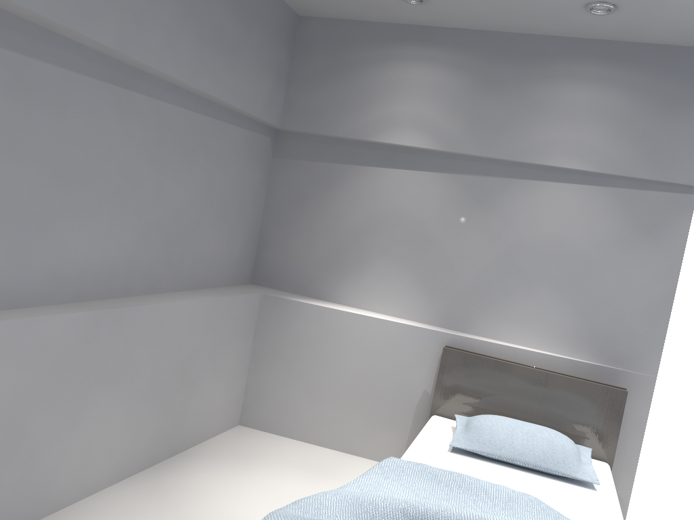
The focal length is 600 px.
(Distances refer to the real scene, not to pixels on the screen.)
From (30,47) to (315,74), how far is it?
80.2 inches

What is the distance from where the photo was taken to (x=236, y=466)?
3382 mm

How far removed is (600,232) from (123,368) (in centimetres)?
272

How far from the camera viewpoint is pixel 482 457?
3.02 m

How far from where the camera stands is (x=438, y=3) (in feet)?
11.0

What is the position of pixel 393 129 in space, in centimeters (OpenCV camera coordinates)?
(30, -83, 383)

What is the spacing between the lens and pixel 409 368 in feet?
12.3

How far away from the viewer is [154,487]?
9.81 ft

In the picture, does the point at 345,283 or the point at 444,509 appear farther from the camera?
the point at 345,283

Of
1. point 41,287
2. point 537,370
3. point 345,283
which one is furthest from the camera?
point 345,283

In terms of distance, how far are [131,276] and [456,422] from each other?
6.18ft

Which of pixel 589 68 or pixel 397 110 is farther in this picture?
pixel 397 110

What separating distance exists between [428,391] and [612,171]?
5.54ft

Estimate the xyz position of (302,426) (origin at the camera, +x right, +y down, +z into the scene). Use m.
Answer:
(-0.29, 1.09, 3.90)

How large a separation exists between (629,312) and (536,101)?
4.43 feet

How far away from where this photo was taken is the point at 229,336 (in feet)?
12.1

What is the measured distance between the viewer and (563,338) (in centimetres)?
359

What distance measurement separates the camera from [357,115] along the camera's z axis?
3.90 m

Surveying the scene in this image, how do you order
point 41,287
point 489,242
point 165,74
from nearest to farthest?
point 41,287 → point 165,74 → point 489,242

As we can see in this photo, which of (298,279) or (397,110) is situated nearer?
(397,110)

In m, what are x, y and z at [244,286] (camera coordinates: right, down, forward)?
(-0.70, 0.18, 4.12)

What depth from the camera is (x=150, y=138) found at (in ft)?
9.72

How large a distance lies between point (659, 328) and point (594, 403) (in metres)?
0.59
